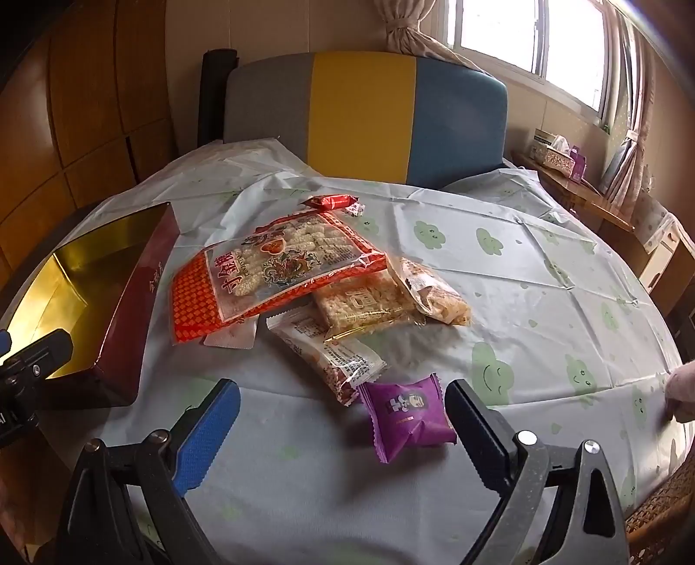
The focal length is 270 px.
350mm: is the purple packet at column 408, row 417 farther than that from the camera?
No

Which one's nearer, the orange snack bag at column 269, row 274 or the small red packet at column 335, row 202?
orange snack bag

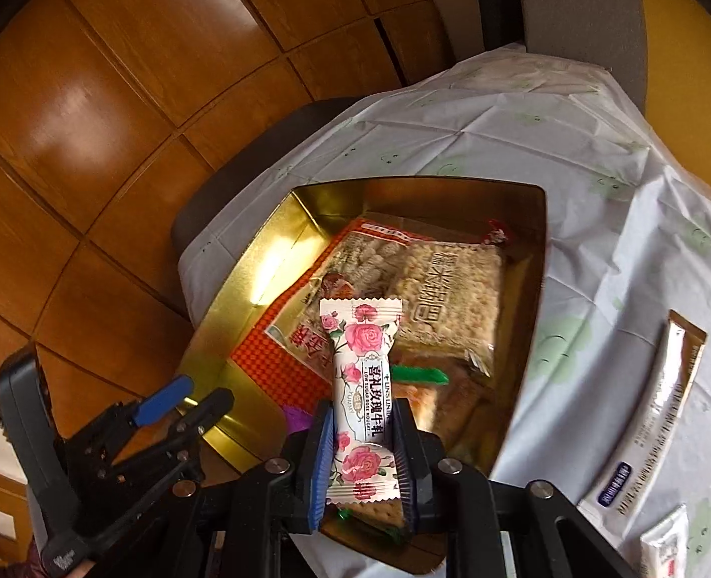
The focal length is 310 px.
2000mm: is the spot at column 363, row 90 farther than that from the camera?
No

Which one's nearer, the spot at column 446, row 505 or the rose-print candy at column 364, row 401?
spot at column 446, row 505

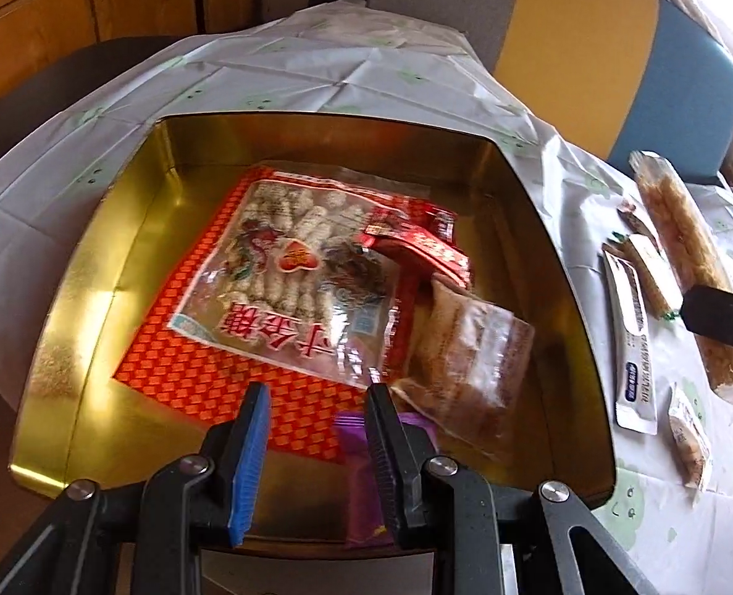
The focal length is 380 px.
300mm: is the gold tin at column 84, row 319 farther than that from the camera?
No

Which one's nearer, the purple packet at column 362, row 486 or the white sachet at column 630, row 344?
purple packet

